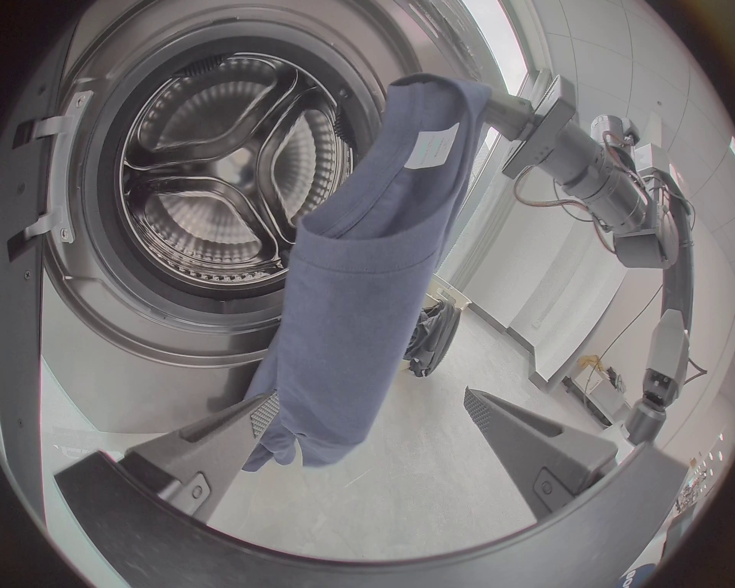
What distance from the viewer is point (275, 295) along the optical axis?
25.7cm

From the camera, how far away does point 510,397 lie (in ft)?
3.059

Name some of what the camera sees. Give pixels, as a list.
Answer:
- hem [307,445]

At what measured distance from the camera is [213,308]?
202mm

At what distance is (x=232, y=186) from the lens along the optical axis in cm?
33.6

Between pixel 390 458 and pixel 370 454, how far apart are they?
5.9 centimetres

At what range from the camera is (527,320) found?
1983 millimetres

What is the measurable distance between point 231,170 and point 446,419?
96.2cm

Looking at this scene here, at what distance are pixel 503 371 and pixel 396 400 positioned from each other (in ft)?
3.524

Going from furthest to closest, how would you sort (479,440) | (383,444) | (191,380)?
(479,440) → (383,444) → (191,380)

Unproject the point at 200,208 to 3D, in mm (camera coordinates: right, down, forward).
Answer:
(-358, -183, 328)

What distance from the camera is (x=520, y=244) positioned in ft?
5.924

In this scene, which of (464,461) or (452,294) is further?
(452,294)

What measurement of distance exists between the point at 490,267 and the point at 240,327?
2.451 metres

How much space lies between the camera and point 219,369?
231mm

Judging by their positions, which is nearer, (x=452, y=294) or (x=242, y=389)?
(x=242, y=389)

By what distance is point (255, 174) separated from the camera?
346 millimetres

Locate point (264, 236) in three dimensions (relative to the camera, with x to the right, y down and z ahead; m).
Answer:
(-0.257, -0.143, 0.455)
